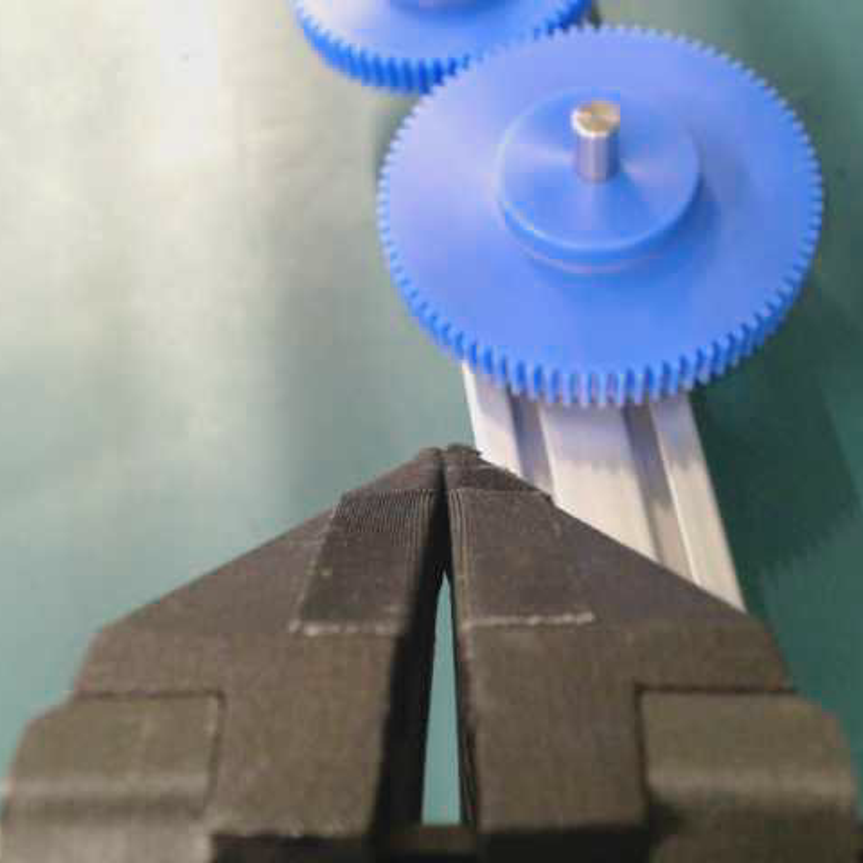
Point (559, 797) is twenty-four centimetres above the table.
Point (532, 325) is five centimetres above the table.
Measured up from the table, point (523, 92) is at five centimetres.
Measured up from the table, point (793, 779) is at twenty-four centimetres.
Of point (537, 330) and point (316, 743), point (316, 743) is higher.
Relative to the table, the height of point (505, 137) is six centimetres.
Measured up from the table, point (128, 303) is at zero centimetres.
